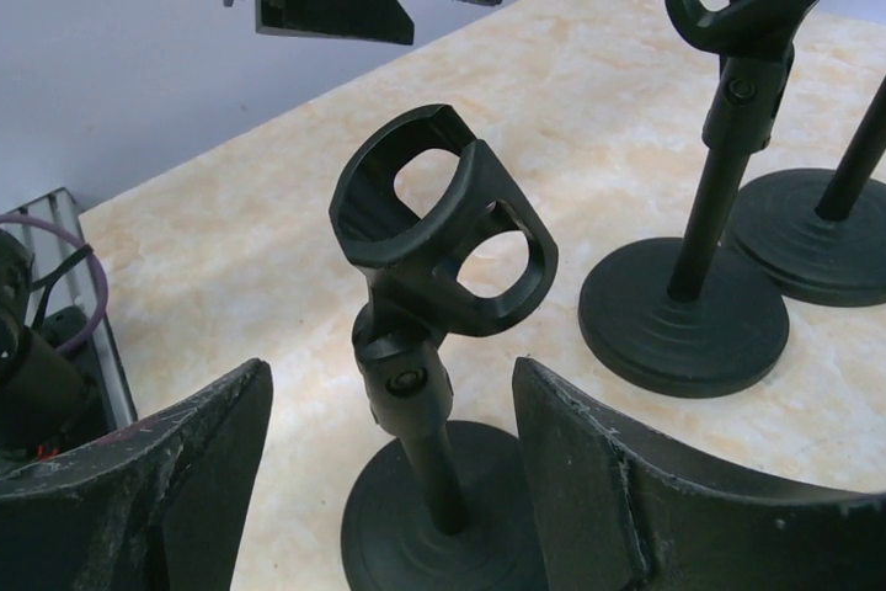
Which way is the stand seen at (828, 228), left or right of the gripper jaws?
right
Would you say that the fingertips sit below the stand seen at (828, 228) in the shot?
yes
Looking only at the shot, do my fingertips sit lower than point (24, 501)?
no
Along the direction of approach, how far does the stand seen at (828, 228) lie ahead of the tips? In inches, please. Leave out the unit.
6.2
